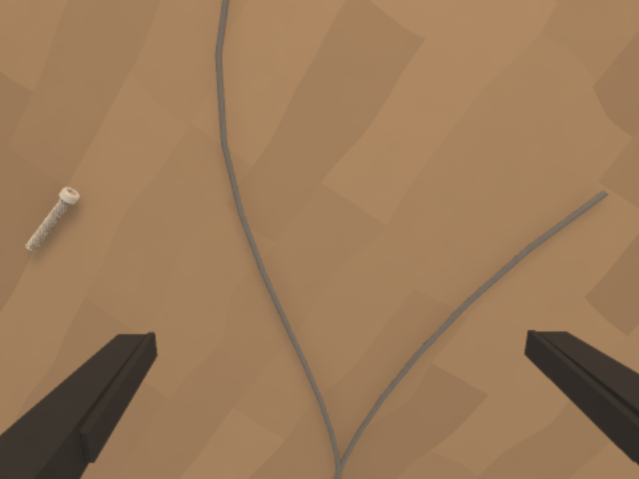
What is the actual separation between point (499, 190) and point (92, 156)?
0.727 ft

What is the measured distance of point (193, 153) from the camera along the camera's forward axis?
22.1 cm

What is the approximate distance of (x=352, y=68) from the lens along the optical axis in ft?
0.692

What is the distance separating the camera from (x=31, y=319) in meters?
0.247

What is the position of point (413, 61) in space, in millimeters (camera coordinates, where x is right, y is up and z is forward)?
(46, 88, 211)

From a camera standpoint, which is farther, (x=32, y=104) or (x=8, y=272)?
(x=8, y=272)

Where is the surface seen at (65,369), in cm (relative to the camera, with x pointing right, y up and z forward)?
(-16.4, -8.4, 25.7)

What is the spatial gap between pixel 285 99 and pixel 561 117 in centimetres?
13.9

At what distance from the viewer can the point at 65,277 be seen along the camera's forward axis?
240mm

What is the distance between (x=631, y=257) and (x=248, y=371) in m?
0.225

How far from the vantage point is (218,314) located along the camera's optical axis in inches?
9.72

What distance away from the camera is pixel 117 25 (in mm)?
204

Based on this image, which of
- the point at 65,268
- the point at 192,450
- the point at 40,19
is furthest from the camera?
the point at 192,450

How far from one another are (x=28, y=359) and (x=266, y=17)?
25.3cm

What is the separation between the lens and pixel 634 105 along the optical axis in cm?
21.8

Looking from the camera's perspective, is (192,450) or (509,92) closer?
(509,92)

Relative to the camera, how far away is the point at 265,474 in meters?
0.278
